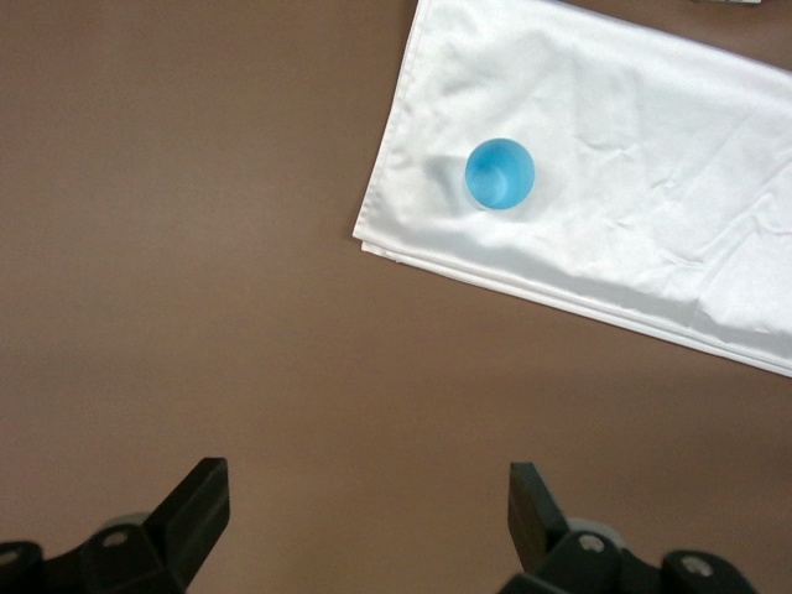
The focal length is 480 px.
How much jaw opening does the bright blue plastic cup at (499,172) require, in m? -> 0.08 m
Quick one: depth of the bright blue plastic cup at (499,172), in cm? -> 54 cm
